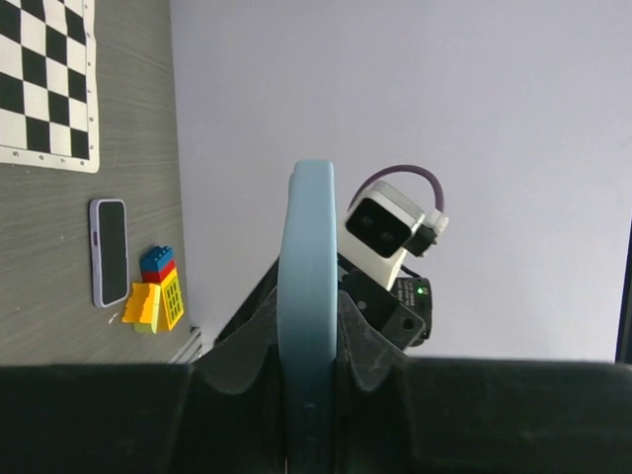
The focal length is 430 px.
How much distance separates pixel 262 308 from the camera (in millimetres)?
113

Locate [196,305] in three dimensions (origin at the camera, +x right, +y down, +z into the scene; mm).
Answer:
(-272, 156, 966)

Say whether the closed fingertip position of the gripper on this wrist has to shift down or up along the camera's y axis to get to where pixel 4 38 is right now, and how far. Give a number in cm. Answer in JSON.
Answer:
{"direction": "up", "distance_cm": 22.3}

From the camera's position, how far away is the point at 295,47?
0.843 metres

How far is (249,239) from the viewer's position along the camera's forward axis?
36.46 inches

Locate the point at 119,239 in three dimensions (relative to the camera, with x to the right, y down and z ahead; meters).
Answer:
(-0.293, 0.004, 0.634)

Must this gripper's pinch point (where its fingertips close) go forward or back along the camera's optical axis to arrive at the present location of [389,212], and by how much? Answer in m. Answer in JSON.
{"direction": "forward", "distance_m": 0.138}

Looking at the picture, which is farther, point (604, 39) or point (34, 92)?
point (604, 39)

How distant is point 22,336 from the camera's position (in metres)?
0.459

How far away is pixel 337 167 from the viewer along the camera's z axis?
2.898ft

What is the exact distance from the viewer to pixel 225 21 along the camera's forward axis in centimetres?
84.3

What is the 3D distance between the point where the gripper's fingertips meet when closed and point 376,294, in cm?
15.2

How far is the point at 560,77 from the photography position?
0.819 m

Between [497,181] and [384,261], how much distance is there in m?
0.649

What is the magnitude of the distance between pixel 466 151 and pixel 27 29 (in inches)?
29.05

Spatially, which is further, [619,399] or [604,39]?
[604,39]

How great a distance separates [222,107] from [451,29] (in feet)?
1.559

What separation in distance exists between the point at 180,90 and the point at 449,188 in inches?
23.18

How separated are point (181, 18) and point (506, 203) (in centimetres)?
75.6

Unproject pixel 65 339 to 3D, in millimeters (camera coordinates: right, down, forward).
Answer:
(-314, 128, 530)

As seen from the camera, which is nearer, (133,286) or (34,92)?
(34,92)

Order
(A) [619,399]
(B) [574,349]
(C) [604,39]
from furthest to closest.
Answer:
1. (B) [574,349]
2. (C) [604,39]
3. (A) [619,399]

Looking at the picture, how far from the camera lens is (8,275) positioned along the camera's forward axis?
441 millimetres

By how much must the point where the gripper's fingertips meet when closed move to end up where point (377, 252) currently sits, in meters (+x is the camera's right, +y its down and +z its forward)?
(0.048, -0.008, 0.162)

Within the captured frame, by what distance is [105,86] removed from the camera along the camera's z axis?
610mm

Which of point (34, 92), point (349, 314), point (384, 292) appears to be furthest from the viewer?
point (34, 92)

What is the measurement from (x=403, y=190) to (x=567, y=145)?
13.08 inches
